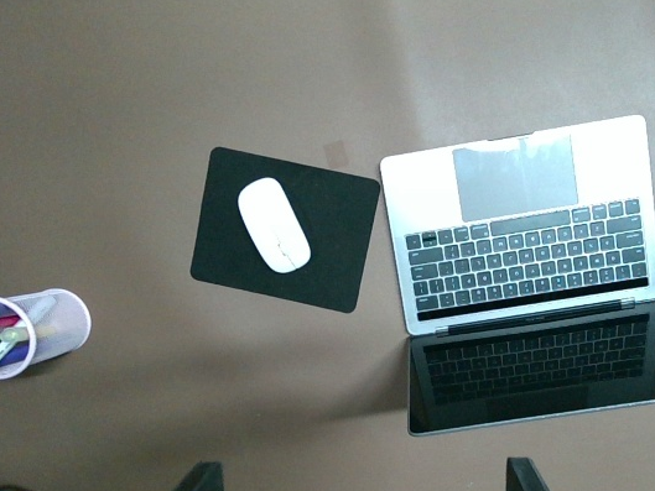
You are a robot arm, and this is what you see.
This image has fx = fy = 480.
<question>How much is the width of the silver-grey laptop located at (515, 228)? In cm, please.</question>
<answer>20.6 centimeters.</answer>
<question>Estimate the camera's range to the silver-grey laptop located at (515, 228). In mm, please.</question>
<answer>554 millimeters.</answer>
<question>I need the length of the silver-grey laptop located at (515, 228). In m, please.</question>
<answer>0.301 meters.</answer>
